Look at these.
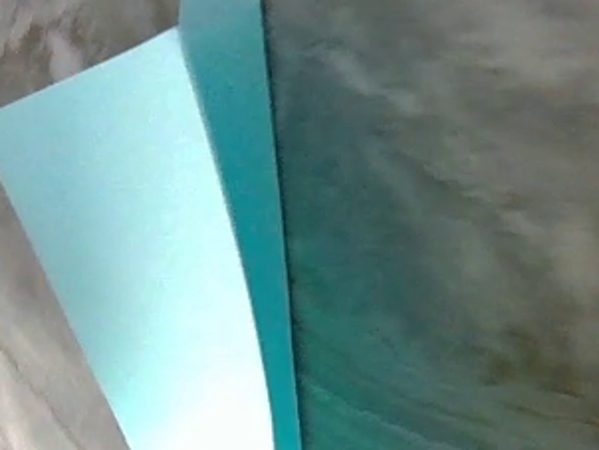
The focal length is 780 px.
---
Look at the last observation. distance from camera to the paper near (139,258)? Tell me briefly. 13.4 centimeters or so.
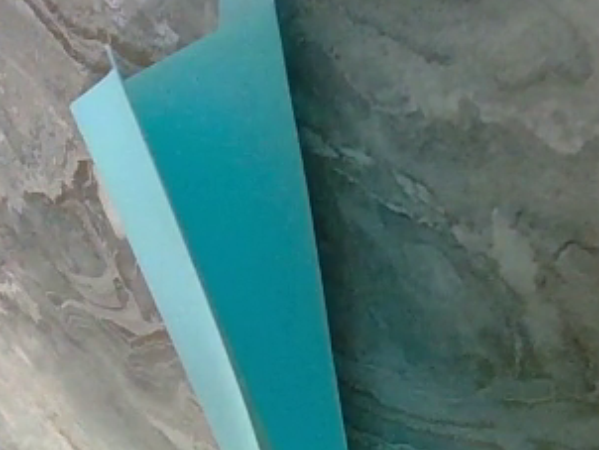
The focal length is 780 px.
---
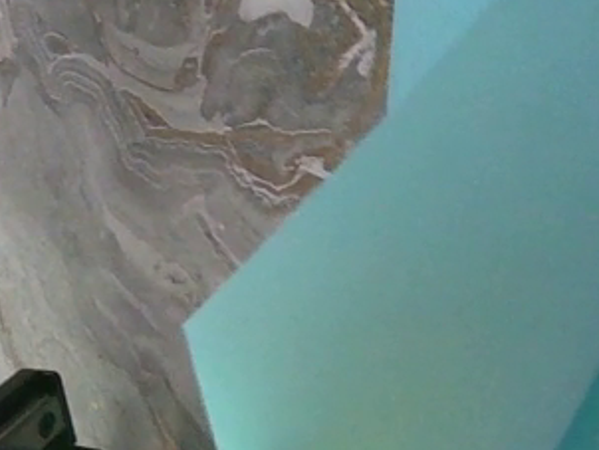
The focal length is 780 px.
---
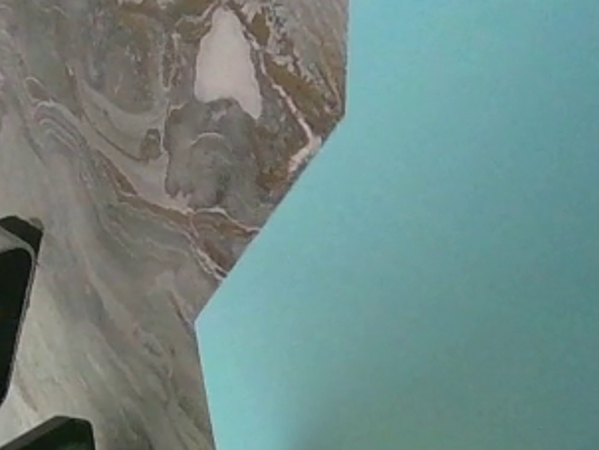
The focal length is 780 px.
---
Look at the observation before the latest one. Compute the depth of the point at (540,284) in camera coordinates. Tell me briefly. It's roughly 8.6 centimeters from the lens.
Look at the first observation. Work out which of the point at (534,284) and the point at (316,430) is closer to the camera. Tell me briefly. The point at (534,284), by the look of it.
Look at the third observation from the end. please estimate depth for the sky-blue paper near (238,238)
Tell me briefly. It's about 11.1 centimeters away.
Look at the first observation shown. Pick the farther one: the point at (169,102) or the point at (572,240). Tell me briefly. The point at (169,102) is the more distant one.
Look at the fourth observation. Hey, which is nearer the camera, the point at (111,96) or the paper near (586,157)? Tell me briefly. The paper near (586,157) is closer to the camera.
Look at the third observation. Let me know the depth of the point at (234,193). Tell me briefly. Roughly 16.4 centimeters from the viewpoint.
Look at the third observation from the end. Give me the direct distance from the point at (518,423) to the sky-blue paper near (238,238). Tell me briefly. approx 4.5 centimeters
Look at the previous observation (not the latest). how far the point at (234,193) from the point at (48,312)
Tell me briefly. Somewhere around 10.2 centimeters.
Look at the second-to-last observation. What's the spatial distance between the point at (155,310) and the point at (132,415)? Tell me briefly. Close to 3.3 centimeters.
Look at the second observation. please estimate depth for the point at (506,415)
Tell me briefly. Around 9.9 centimeters.
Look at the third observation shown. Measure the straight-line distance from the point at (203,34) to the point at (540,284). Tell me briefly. Looks like 10.6 centimeters.
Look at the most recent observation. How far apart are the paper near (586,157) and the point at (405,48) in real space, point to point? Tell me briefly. Looks like 3.2 centimeters.
